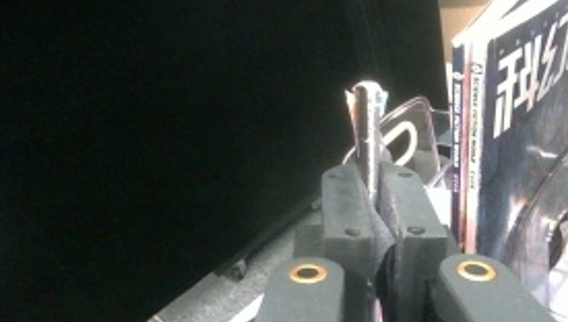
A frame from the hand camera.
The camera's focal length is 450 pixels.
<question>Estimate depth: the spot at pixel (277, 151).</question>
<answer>1.44 metres</answer>
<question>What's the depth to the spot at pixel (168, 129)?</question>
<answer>1.20 metres</answer>
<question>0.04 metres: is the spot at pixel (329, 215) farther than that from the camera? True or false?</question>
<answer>True</answer>
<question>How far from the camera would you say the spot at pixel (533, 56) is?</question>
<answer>0.21 metres</answer>
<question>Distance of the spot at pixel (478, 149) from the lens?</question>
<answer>0.21 metres</answer>
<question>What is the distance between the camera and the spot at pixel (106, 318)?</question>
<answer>1.24 metres</answer>
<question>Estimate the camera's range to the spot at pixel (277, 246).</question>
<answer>1.57 metres</answer>
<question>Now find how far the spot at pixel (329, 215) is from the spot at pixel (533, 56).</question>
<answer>0.18 metres</answer>
